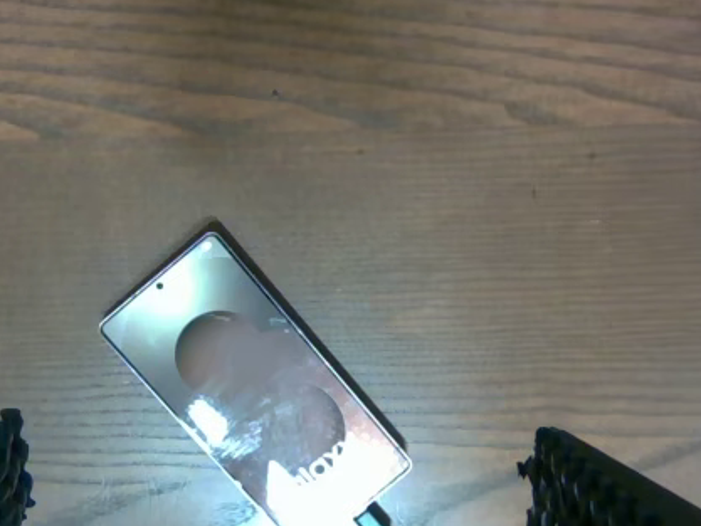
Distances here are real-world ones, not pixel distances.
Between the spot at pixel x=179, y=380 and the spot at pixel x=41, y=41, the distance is 18.1 cm.
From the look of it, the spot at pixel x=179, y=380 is 26.7 cm from the camera.
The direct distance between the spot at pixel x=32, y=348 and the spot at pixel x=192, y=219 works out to 10.4 cm.
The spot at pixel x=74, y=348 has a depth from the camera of 26.4 cm.
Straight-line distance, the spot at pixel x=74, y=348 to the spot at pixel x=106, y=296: 3.1 cm.
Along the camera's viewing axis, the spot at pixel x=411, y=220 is 29.1 cm out.
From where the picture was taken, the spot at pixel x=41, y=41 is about 25.2 cm away.
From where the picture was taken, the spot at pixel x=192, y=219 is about 27.1 cm away.
